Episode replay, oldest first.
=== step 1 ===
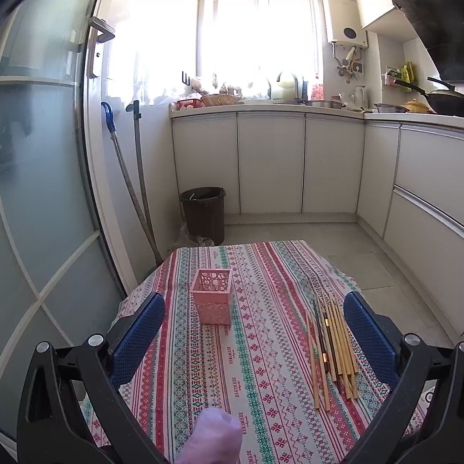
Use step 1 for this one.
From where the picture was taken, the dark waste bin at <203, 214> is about 112 centimetres away.
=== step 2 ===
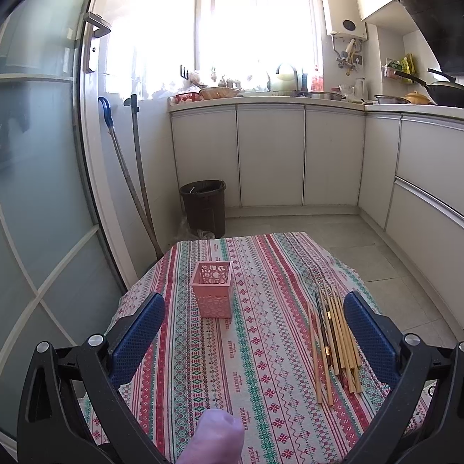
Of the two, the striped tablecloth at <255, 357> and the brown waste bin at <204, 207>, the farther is the brown waste bin.
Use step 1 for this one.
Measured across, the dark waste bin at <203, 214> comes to 22 centimetres.
